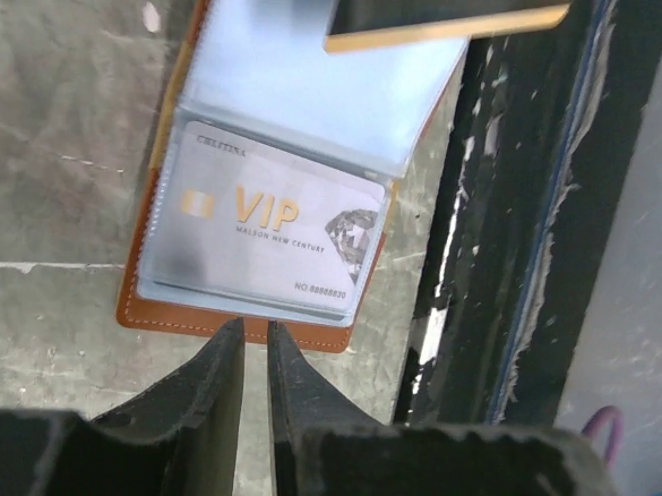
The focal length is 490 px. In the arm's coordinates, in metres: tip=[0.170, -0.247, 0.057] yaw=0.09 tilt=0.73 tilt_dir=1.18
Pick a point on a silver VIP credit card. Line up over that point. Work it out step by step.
Silver VIP credit card: at (265, 234)
Spot straight below the gripper: (219, 296)
Offset right in the picture ≈ 0.017 m
Offset up in the picture ≈ 0.023 m
Picture right, in the arm's axes = (cos(yaw), sin(yaw)) = (cos(0.09), sin(0.09)) = (0.996, 0.090)
Picture up, in the arm's axes = (-sin(yaw), cos(yaw)) = (-0.090, 0.996)
Move = offset right * picture right + offset up * picture up = 0.017 * (0.996, 0.090) + 0.023 * (-0.090, 0.996) = (0.015, 0.024) m
New position = tip + move = (0.170, -0.247) + (0.015, 0.024) = (0.185, -0.223) m
Length of the move = sqrt(0.015^2 + 0.024^2) = 0.028 m
Already lined up (within 0.02 m)? 0.028 >= 0.02, so no
